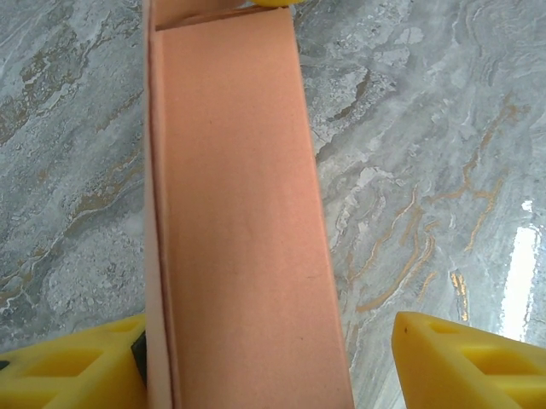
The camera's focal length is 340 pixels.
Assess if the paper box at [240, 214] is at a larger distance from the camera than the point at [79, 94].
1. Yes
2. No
2
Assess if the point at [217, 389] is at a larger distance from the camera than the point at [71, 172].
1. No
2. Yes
1
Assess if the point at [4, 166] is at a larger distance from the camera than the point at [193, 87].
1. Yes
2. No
1
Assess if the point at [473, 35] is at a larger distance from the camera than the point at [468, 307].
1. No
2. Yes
2
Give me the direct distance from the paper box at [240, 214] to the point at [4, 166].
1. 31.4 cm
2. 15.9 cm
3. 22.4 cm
3
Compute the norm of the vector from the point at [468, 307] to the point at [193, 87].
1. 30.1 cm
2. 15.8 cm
2
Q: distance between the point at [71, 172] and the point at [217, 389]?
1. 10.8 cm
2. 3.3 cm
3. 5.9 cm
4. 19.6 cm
4
